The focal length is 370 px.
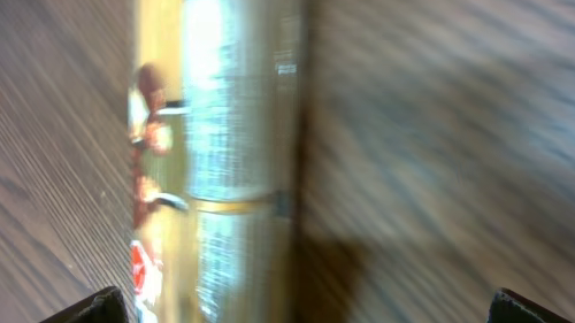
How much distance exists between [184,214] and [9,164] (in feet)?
0.583

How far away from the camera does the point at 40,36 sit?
21.1 cm

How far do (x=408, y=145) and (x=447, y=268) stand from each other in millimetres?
45

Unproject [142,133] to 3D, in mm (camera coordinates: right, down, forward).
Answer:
(-47, -9, 122)

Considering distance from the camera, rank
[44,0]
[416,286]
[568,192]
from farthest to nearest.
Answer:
[44,0]
[416,286]
[568,192]

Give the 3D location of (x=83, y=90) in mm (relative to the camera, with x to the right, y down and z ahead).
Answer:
(-105, -37, 198)

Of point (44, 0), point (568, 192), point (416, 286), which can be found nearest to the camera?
point (568, 192)

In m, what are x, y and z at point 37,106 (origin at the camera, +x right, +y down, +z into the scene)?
(-0.140, -0.031, 0.215)

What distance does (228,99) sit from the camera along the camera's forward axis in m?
0.109

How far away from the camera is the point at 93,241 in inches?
7.89

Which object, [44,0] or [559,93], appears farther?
[44,0]

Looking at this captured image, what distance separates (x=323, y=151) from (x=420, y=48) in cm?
5.0

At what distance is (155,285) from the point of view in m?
0.120

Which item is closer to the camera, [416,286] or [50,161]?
[416,286]

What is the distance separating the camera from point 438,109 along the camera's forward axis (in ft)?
0.408

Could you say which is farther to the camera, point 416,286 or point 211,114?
point 416,286

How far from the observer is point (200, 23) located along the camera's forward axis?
108 mm

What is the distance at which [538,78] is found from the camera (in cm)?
11.2

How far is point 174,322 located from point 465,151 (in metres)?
0.109

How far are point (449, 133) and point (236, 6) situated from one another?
7.9 centimetres

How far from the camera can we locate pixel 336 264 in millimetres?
142

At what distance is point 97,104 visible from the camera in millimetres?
194

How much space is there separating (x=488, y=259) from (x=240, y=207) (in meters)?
0.083
